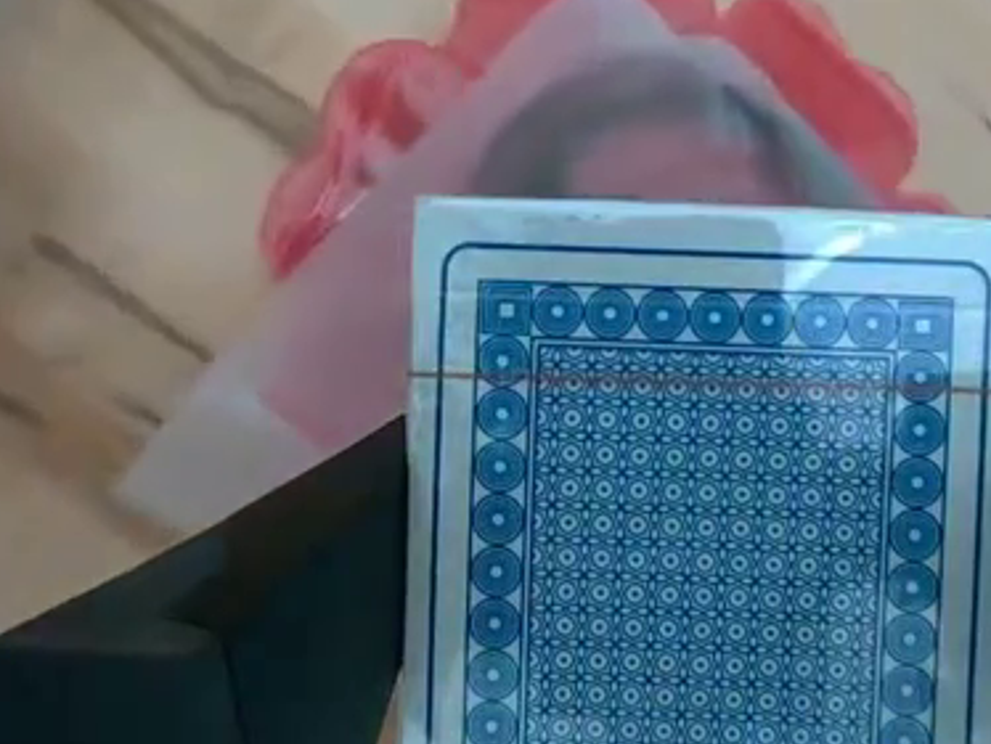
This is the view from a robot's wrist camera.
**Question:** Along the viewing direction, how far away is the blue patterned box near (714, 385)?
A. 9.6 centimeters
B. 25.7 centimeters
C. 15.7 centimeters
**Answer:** A

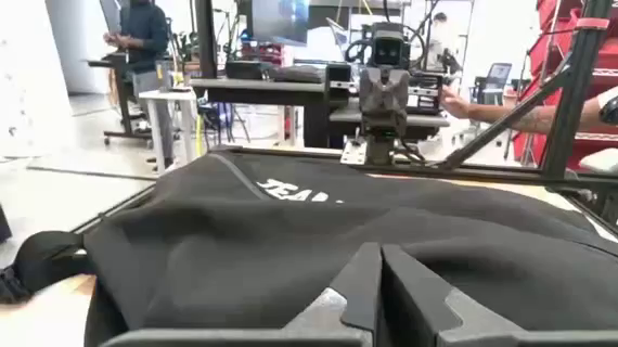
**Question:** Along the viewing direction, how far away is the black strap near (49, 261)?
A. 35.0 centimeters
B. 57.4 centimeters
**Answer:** A

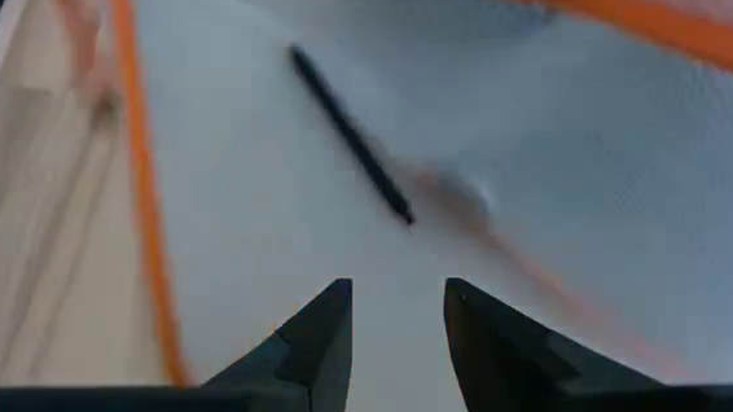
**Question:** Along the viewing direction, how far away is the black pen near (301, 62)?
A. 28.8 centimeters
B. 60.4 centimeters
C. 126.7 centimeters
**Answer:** A

